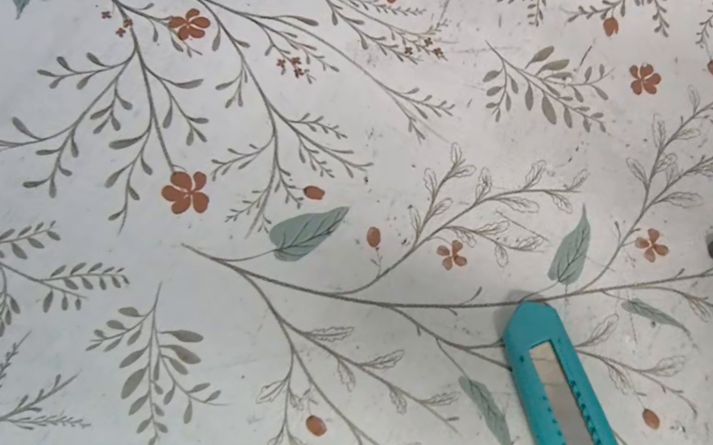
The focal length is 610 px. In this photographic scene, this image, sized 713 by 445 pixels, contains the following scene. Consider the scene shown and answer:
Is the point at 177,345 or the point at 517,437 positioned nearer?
the point at 517,437

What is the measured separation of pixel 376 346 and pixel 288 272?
46mm

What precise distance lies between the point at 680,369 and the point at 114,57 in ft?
0.890

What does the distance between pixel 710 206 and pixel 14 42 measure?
1.016 ft

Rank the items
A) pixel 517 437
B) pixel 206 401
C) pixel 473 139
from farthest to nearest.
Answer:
1. pixel 473 139
2. pixel 206 401
3. pixel 517 437

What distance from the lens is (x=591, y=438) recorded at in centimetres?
21.4

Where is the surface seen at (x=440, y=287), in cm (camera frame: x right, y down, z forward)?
(3.6, 2.5, 25.1)

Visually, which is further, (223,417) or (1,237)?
(1,237)

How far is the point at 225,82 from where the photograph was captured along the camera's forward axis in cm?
29.4

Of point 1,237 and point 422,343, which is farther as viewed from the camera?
point 1,237

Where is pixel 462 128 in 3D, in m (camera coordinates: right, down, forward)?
(0.049, -0.039, 0.273)

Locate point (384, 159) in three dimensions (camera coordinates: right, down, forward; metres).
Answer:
(0.014, -0.025, 0.273)

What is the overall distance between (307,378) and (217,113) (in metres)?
0.115

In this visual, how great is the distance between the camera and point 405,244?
259mm

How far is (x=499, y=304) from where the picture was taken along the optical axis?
9.64 inches

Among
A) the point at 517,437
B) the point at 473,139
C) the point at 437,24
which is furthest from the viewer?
the point at 437,24

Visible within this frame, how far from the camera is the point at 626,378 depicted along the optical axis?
0.228 m

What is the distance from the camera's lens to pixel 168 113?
0.957 ft

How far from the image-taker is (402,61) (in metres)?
0.289

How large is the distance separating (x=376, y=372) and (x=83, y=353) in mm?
107

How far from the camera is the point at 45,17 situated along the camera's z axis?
31.4 centimetres

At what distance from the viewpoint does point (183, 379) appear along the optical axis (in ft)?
0.828

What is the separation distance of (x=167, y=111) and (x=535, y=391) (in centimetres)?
18.9
